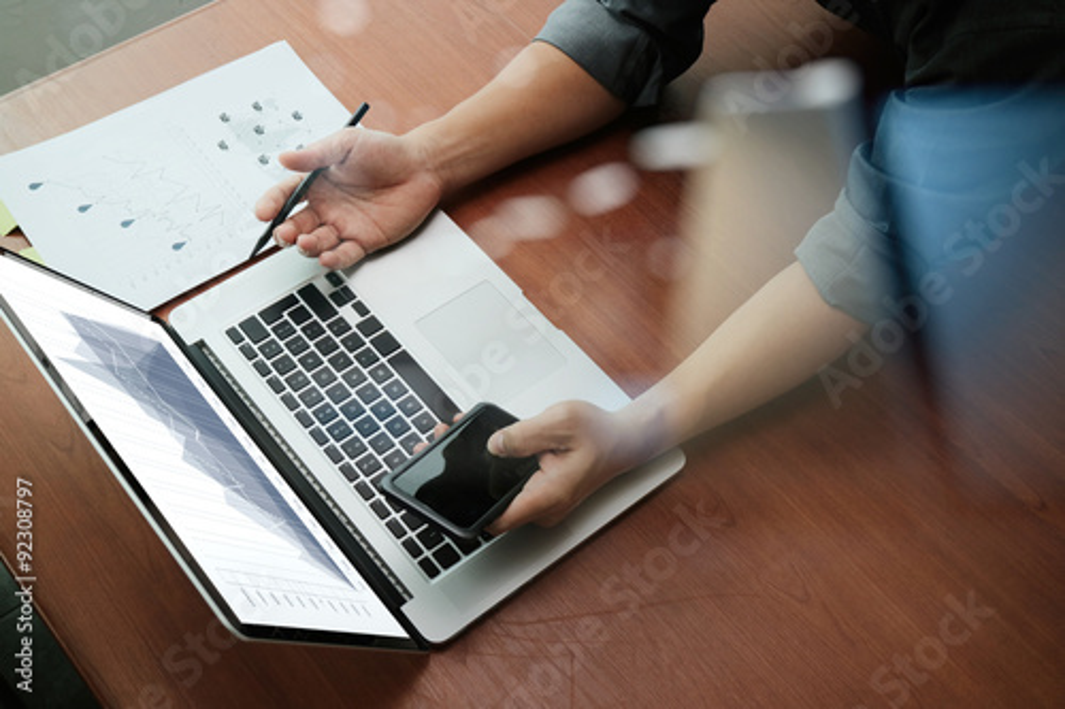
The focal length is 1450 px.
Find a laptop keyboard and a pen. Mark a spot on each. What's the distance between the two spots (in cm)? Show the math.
Laptop keyboard: at (354, 399), depth: about 113.6 cm
Pen: at (301, 190), depth: about 120.6 cm
Offset in the image plane: about 17.9 cm
Depth offset = 120.6 - 113.6 = 7.0 cm
Total distance = sqrt(offset in the image plane^2 + depth offset^2) = sqrt(17.9^2 + 7.0^2) = 19.2 cm
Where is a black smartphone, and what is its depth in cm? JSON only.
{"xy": [463, 475], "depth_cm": 107.2}
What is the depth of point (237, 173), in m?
1.261
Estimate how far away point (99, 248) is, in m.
1.208
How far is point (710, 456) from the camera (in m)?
1.130
